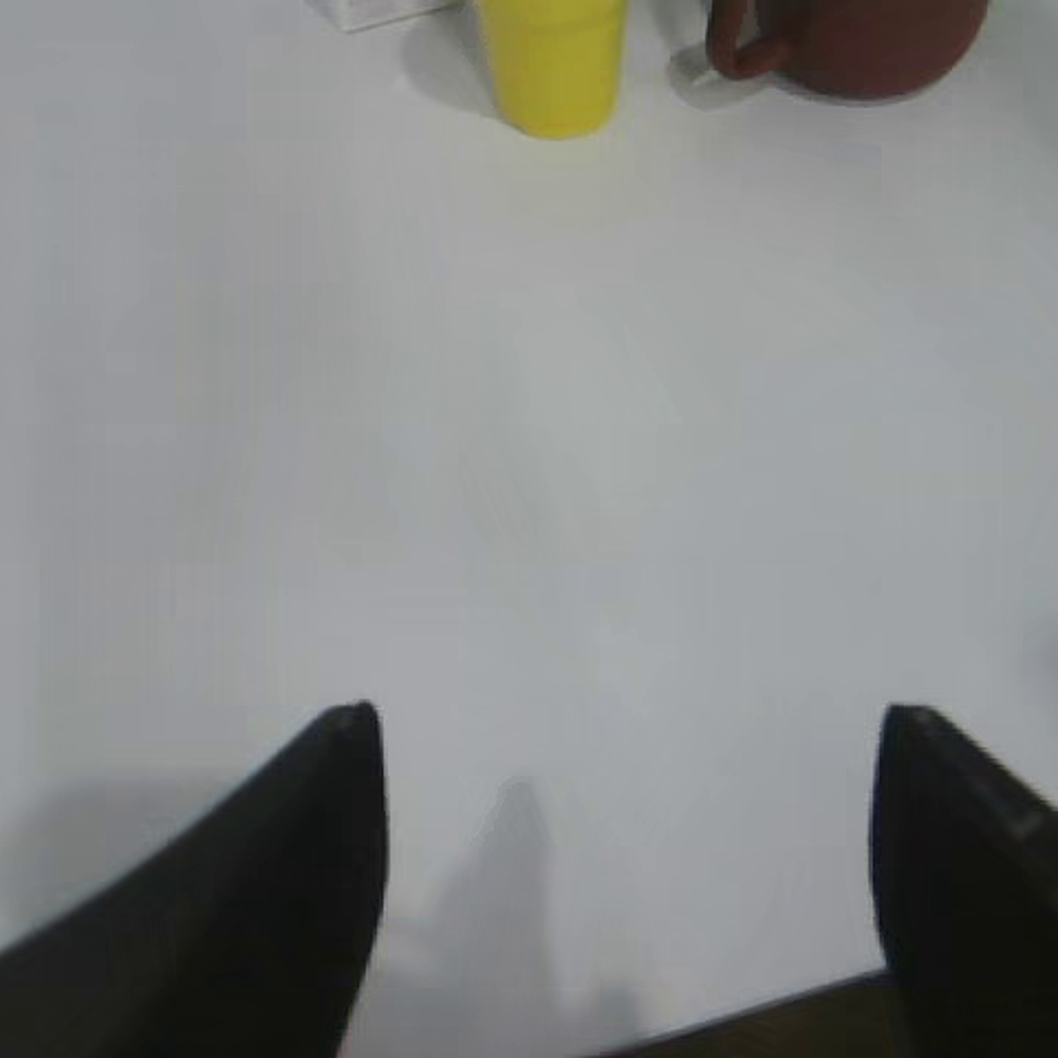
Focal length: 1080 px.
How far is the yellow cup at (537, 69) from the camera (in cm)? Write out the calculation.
Real span ≈ 4.6 cm
Opposite edges: (492, 69), (618, 69)
Apparent span = 618 - 492 = 126 px
Distance = focal length × real span / apparent span = 1080 × 4.6 / 126 = 39.4 cm
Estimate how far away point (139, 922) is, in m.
0.07
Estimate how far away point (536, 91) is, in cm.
39.7
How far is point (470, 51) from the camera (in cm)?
44.6
